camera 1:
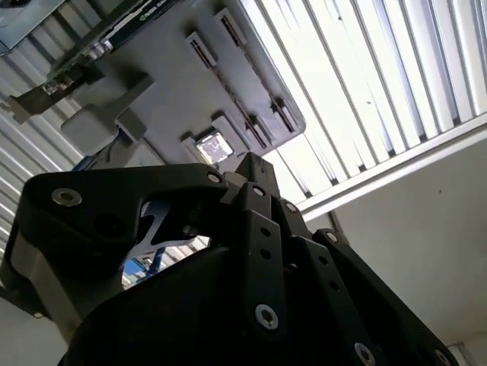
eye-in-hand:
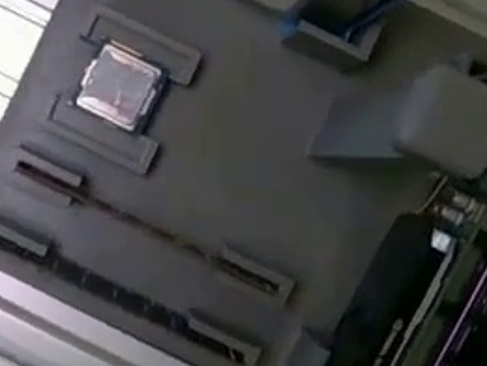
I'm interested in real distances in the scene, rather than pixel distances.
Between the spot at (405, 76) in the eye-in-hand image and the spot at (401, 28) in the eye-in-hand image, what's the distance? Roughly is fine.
~23 millimetres
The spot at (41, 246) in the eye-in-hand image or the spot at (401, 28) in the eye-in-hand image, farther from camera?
The spot at (401, 28) in the eye-in-hand image
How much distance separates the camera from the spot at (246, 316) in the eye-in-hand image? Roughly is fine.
~372 millimetres
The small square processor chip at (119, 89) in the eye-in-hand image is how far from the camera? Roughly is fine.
~346 millimetres
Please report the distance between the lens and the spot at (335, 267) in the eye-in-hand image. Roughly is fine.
~378 millimetres
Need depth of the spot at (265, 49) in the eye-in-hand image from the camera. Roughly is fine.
~369 millimetres
